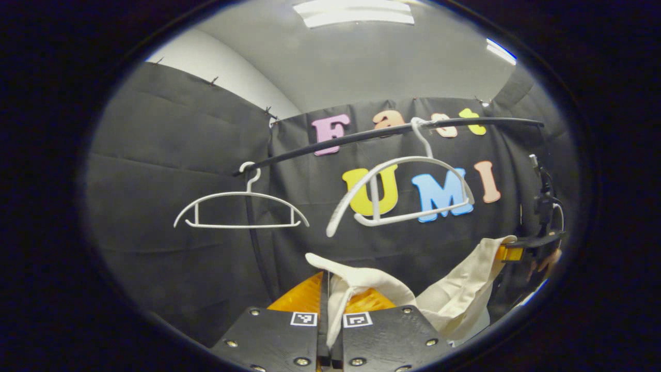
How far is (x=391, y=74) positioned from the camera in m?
1.814

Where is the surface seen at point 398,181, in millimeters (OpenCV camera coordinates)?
(439, -44, 985)

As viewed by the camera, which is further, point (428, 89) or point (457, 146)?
point (428, 89)

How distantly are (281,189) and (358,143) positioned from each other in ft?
2.178

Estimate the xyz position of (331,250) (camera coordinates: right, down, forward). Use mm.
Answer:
(11, 418, 900)

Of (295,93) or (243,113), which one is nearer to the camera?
(243,113)

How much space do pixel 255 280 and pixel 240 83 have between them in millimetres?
2101

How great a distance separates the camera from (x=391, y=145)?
104.9 cm

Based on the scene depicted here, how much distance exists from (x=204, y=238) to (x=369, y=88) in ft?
9.656

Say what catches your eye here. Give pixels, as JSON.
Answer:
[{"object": "bare white plastic hanger", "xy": [400, 191]}, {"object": "cream cloth shirt", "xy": [455, 294]}]

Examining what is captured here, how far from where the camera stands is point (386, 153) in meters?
1.048

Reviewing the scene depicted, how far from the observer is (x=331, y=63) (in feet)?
5.657

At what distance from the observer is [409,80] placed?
6.105 ft

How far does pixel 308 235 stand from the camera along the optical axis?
96.4cm

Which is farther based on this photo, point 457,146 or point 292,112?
point 292,112

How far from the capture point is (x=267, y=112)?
1385 millimetres

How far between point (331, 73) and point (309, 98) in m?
0.730

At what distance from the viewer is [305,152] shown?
0.383 m
